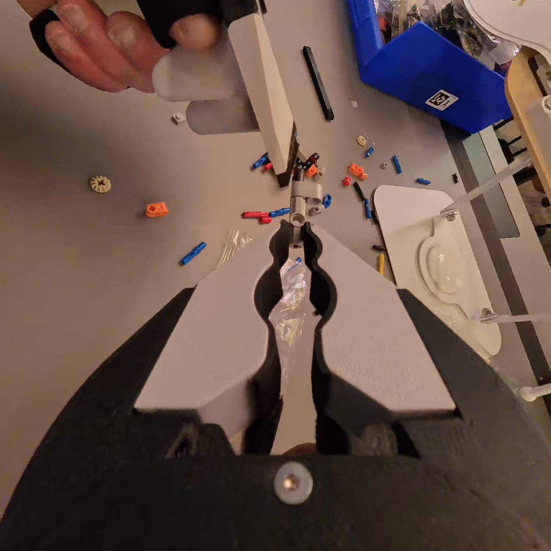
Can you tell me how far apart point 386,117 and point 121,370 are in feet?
1.56

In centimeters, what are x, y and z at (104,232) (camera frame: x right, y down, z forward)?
(-11.9, -3.2, 23.7)

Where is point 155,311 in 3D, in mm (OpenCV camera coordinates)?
(-84, 24, 239)

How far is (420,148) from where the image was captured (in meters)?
0.46

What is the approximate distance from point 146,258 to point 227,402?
20.0 cm

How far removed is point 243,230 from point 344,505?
25.3 centimetres

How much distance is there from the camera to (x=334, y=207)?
0.35 meters

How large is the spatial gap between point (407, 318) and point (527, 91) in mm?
306

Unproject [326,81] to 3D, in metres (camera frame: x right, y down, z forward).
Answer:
(0.066, -0.249, 0.397)

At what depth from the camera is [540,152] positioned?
0.25 meters

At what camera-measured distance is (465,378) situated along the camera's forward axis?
6.9 cm

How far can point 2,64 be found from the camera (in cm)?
23.5

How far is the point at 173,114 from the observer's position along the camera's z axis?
28.6 cm

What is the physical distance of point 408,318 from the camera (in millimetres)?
83

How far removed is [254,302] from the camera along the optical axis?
0.297 feet

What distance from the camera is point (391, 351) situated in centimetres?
7.5

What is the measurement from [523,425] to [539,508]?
0.047 feet
